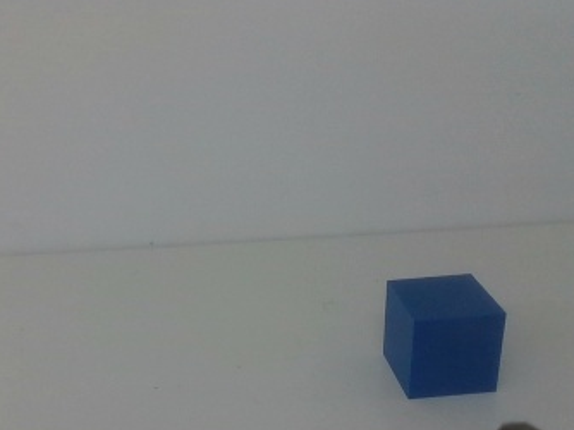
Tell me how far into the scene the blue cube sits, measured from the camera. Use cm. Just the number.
42.3
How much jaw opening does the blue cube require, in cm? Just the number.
6.7
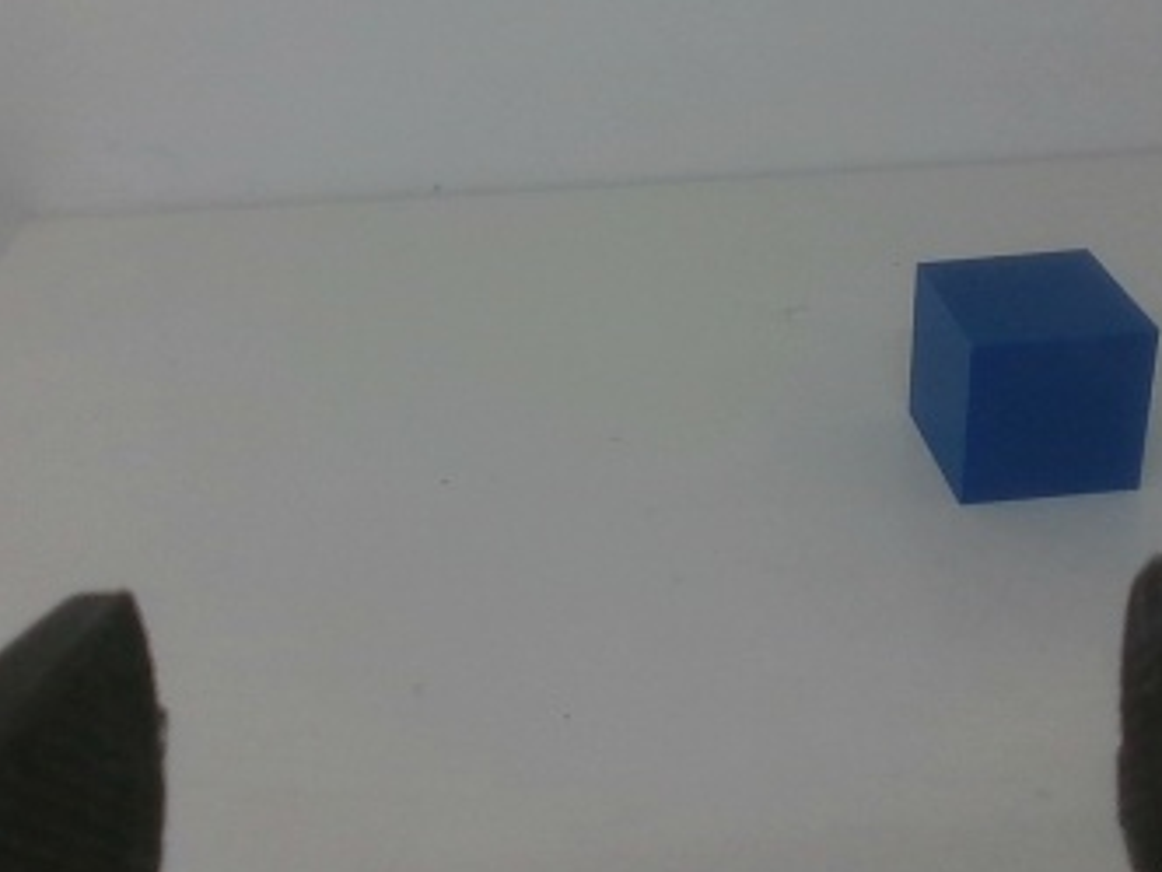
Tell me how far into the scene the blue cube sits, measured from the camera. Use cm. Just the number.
42.3
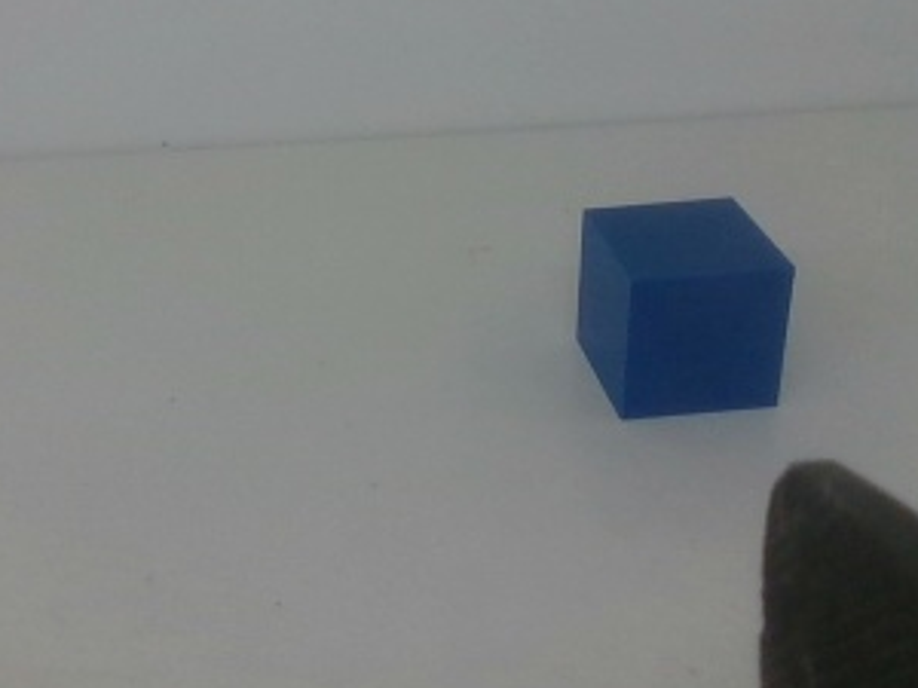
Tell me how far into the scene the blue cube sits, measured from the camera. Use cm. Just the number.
42.1
